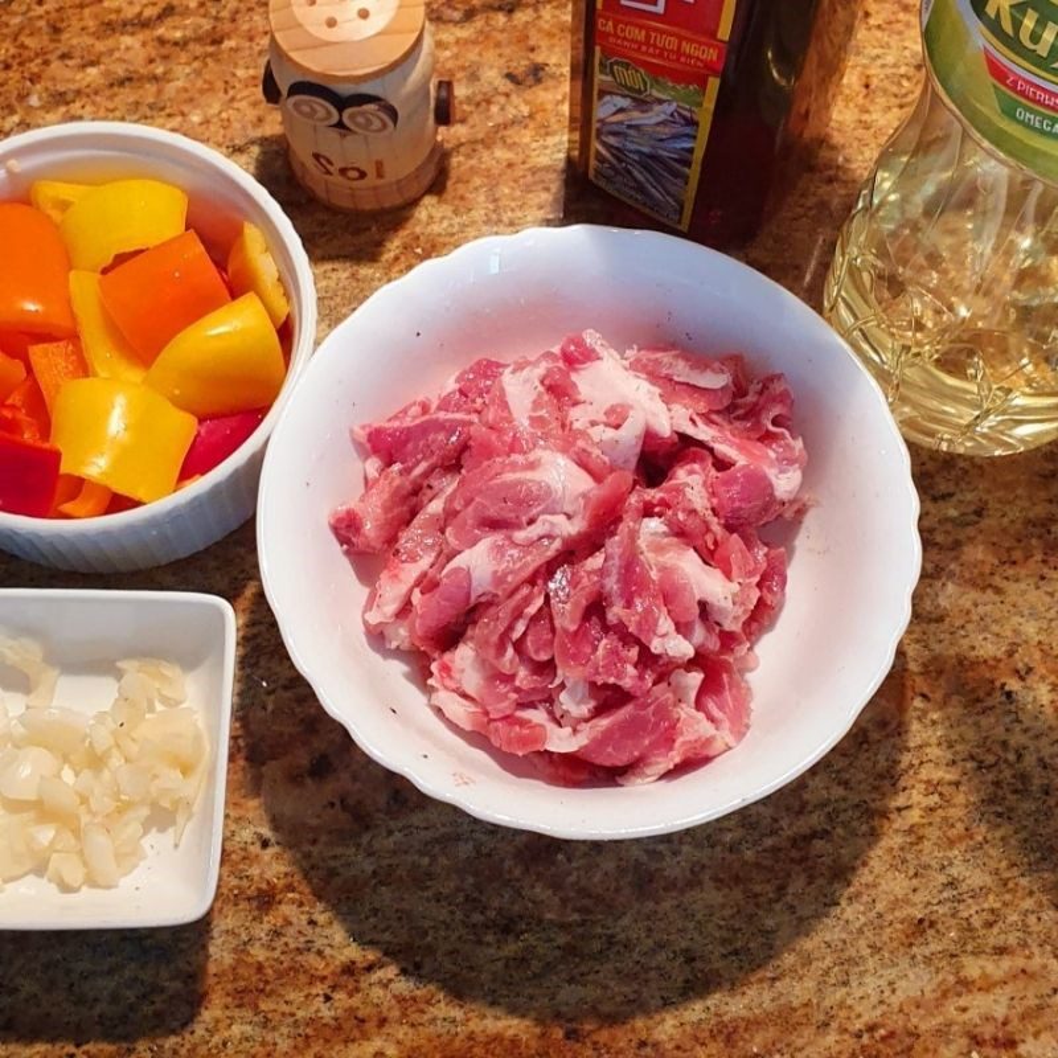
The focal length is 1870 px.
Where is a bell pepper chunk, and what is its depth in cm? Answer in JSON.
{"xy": [121, 437], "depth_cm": 57.2}
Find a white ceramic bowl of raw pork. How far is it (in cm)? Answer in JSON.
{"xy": [528, 322], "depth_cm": 60.0}
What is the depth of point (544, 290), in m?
0.593
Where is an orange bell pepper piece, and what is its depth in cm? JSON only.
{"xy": [162, 292], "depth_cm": 59.1}
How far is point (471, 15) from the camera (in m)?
0.696
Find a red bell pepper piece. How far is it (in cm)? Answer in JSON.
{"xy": [217, 442], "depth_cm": 59.8}
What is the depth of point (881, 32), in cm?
68.9
